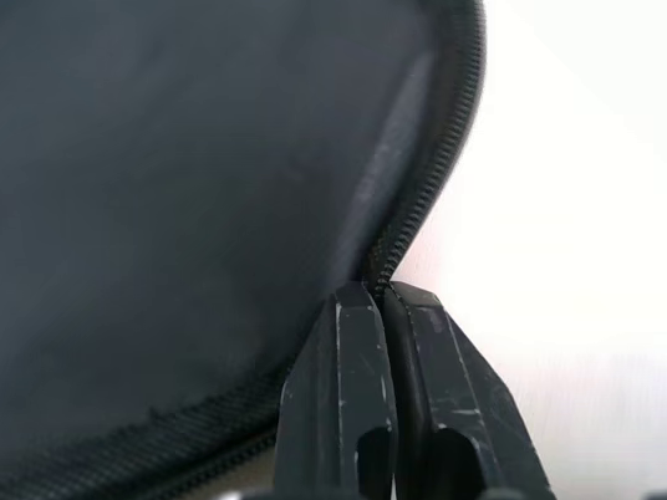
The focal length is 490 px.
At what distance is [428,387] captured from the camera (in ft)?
0.210

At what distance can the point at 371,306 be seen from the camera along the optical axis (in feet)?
0.256

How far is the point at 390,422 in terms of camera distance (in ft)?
0.195

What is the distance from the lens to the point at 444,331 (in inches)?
2.93

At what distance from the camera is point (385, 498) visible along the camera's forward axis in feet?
0.207

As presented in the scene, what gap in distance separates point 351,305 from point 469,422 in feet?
0.086

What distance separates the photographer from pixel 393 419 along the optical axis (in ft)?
0.197

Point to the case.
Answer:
(161, 205)

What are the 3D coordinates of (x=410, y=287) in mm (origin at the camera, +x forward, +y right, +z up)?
(88, 13, -7)

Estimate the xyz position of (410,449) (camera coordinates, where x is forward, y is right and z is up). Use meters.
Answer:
(0.063, 0.010, -0.026)

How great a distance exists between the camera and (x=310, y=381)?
0.067m

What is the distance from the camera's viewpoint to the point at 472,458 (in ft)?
0.188
